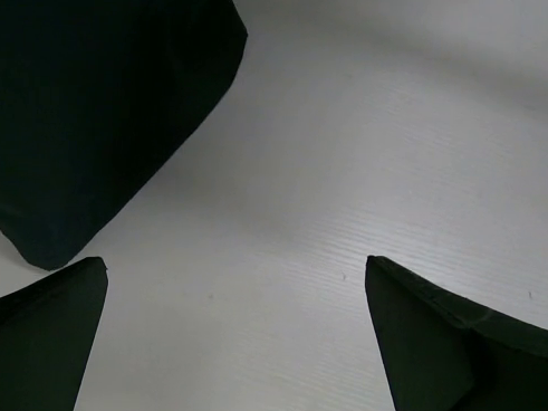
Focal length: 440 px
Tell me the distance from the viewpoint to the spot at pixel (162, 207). Close to 0.292 m.
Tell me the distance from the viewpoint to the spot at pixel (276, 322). Close to 0.285 m.
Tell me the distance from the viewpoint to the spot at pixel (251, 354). Close to 0.278 m.
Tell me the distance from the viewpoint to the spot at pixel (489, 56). Close to 0.362 m.
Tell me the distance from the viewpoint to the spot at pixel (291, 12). Close to 0.344 m.
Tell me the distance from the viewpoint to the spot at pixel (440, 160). Close to 0.332 m.
